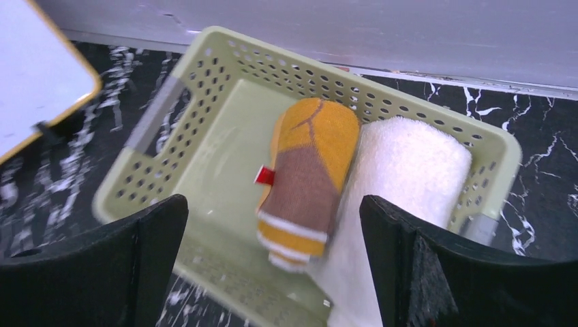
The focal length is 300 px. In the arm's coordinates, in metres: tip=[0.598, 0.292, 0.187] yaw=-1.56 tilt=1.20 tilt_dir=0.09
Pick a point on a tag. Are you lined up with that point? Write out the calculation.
Tag: at (266, 175)
Where the gripper would land if lowered vertically: (302, 223)
Gap right in the image ≈ -0.031 m
Gap up in the image ≈ 0.042 m
Image right, in the arm's axes = (cos(yaw), sin(yaw)) = (cos(-1.56), sin(-1.56)) = (0.011, -1.000)
Image up, in the arm's axes = (-sin(yaw), cos(yaw)) = (1.000, 0.011)
Move = gap right × image right + gap up × image up = -0.031 × (0.011, -1.000) + 0.042 × (1.000, 0.011) = (0.042, 0.031) m
Goal = tip + move = (0.598, 0.292) + (0.042, 0.031) = (0.640, 0.323) m
Length of the move = √(0.042² + 0.031²) = 0.052 m
Lined up (within 0.02 m)? 0.052 ≥ 0.02, so no
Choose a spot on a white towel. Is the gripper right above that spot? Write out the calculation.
White towel: at (410, 168)
Where the gripper would land if lowered vertically: (302, 223)
Gap right in the image ≈ 0.090 m
Gap up in the image ≈ 0.041 m
Image right, in the arm's axes = (cos(yaw), sin(yaw)) = (cos(-1.56), sin(-1.56)) = (0.011, -1.000)
Image up, in the arm's axes = (-sin(yaw), cos(yaw)) = (1.000, 0.011)
Move = gap right × image right + gap up × image up = 0.090 × (0.011, -1.000) + 0.041 × (1.000, 0.011) = (0.042, -0.090) m
Goal = tip + move = (0.598, 0.292) + (0.042, -0.090) = (0.640, 0.202) m
Length of the move = √(0.042² + (-0.090)²) = 0.099 m
Lined up (within 0.02 m)? 0.099 ≥ 0.02, so no
